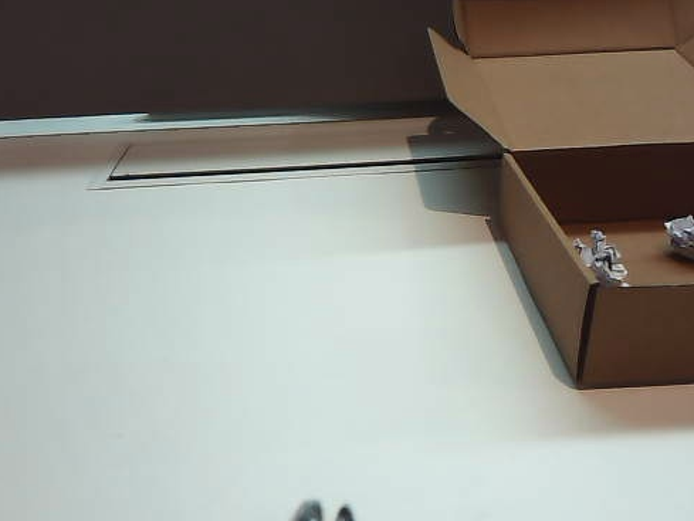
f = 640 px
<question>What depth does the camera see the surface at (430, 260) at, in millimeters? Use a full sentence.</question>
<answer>The distance from the camera to the surface at (430, 260) is 451 millimeters.</answer>
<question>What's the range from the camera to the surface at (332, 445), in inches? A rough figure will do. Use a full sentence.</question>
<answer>From the viewpoint of this photo, the surface at (332, 445) is 12 inches away.</answer>
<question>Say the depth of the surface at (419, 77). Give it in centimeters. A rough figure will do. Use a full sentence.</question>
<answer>In this image, the depth of the surface at (419, 77) is roughly 70 centimeters.</answer>
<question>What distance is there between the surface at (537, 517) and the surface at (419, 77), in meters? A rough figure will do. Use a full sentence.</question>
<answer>Taking depth into account, the surface at (537, 517) and the surface at (419, 77) are 0.53 meters apart.</answer>
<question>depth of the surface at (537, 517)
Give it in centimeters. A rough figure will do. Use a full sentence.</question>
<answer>The estimated depth of the surface at (537, 517) from the camera is 26 centimeters.</answer>
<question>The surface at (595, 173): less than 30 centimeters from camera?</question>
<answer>no</answer>
